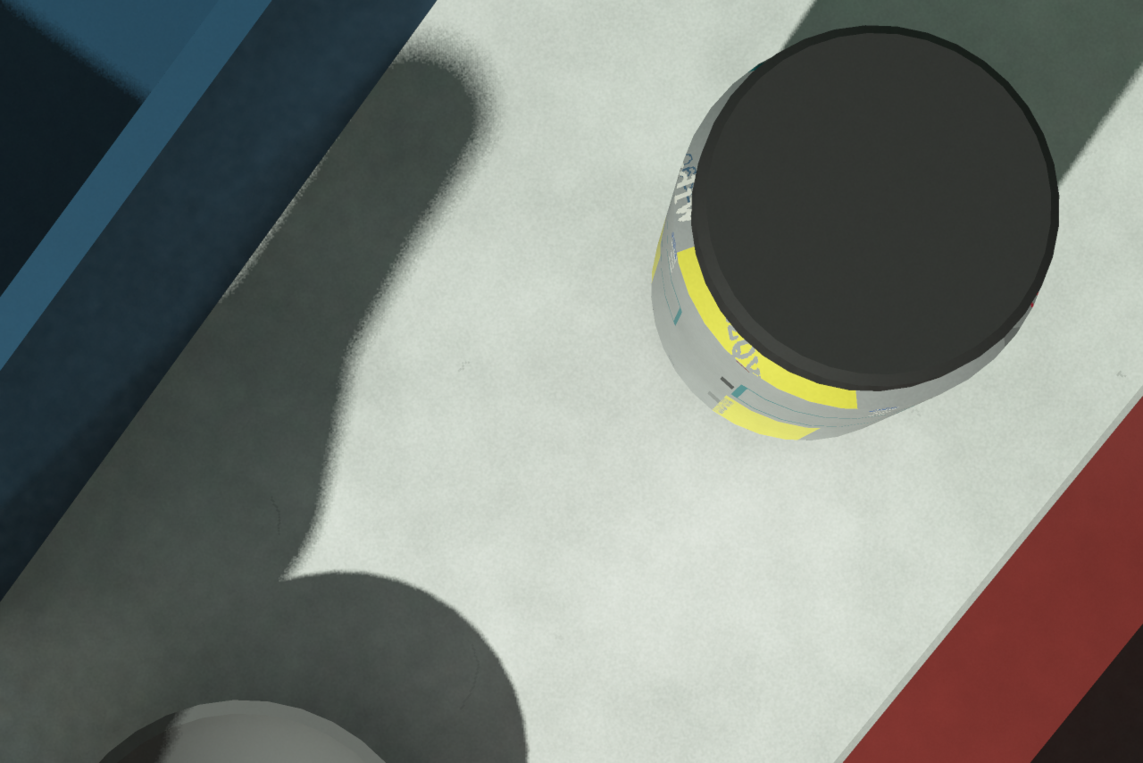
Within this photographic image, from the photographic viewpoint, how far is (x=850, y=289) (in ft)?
1.227

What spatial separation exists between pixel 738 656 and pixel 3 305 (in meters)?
0.201

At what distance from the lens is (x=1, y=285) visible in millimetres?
498

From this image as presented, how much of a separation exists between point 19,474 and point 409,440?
100mm

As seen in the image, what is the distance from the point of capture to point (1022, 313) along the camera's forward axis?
37.5cm

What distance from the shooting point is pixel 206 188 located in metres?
0.427

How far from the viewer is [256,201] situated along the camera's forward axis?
1.549 ft

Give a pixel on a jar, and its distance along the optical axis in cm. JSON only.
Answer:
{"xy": [853, 232], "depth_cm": 37.5}

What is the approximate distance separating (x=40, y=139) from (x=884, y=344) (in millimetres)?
232

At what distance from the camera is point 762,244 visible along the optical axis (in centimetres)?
37.5

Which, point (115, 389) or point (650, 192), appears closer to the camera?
point (115, 389)

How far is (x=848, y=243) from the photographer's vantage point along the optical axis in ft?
1.230

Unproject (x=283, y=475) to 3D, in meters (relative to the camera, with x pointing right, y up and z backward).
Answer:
(-0.070, -0.023, -0.497)

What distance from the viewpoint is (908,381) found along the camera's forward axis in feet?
1.228

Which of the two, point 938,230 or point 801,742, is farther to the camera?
point 801,742

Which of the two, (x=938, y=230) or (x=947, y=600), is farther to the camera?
(x=947, y=600)

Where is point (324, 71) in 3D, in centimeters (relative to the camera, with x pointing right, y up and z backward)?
(-5.5, 6.9, -45.3)

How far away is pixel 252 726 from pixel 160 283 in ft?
0.347
